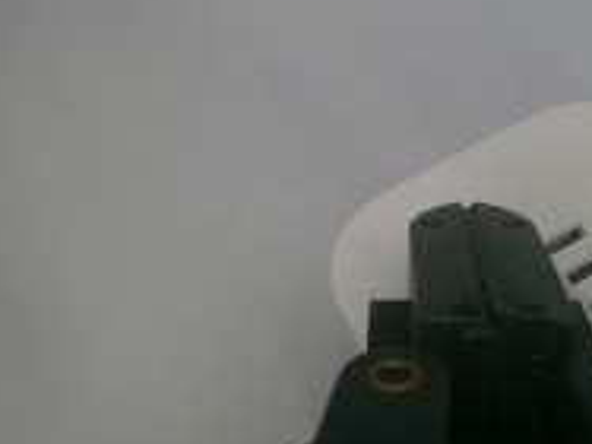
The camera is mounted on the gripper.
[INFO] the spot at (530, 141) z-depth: 122 mm
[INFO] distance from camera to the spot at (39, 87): 193 mm
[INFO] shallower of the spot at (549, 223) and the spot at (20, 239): The spot at (549, 223)
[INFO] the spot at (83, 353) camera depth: 153 mm
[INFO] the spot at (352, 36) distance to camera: 185 mm
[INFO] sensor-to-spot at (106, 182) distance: 174 mm
